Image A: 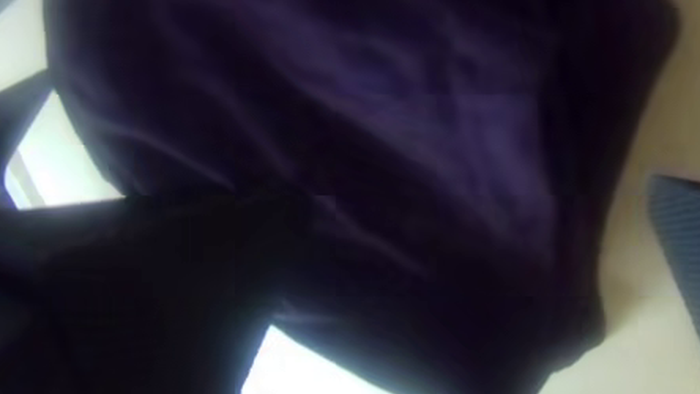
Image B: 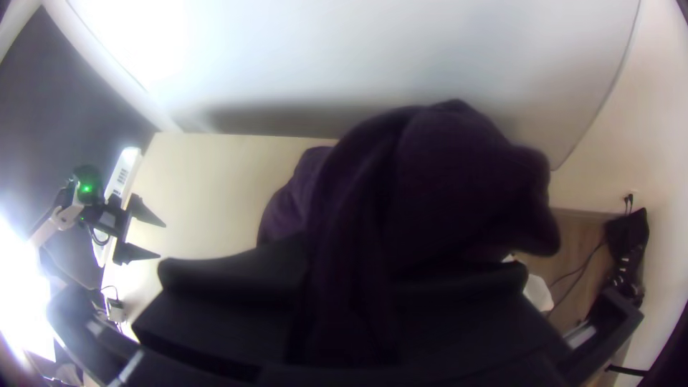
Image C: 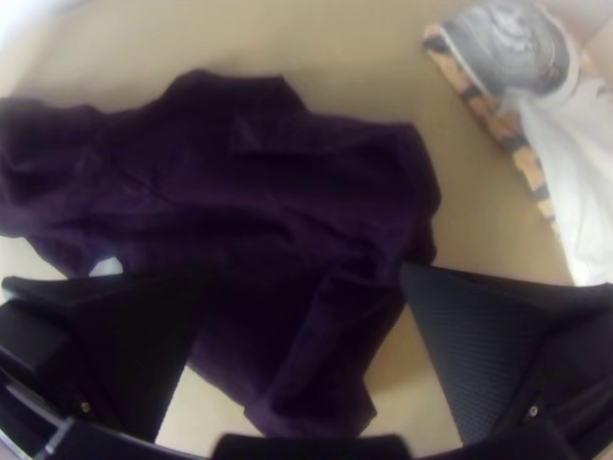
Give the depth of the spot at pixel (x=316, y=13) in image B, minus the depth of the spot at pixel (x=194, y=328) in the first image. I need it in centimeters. 34.8 cm.
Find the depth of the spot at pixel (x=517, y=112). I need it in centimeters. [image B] 48.8 cm.
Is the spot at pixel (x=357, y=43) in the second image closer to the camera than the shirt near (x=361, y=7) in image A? No.
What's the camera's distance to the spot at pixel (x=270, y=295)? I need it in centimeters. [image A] 10.0 cm.
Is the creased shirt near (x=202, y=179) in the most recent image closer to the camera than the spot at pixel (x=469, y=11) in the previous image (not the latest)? Yes.
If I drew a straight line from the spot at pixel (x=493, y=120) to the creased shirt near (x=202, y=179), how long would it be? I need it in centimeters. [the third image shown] 23.1 cm.
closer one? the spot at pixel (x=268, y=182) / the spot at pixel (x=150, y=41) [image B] The spot at pixel (x=268, y=182).
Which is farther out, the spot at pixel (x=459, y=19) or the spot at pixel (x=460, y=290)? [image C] The spot at pixel (x=459, y=19).
